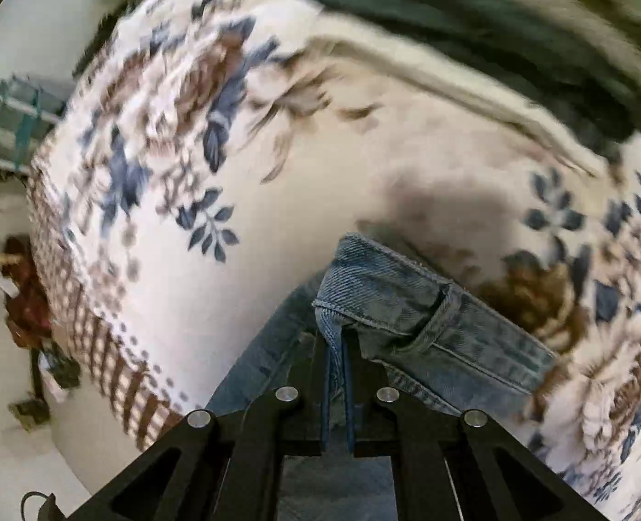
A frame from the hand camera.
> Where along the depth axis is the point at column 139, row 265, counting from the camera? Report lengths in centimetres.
I'd say 27.3 cm.
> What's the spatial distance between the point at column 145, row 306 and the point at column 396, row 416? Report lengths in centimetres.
approx 29.6 cm
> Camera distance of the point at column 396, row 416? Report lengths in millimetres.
64 mm.
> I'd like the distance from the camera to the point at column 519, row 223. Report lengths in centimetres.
I'd estimate 19.9 cm.
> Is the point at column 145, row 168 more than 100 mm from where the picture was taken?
Yes
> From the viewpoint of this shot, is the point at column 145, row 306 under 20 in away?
Yes
